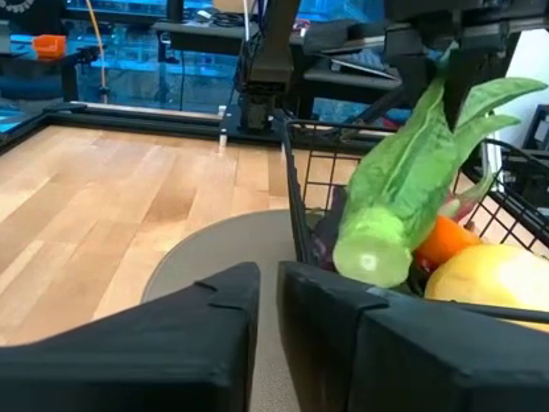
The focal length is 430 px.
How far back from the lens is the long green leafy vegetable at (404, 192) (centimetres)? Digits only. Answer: 29.6
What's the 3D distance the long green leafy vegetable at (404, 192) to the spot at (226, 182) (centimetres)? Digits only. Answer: 43.3
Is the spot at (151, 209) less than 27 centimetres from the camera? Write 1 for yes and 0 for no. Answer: 0
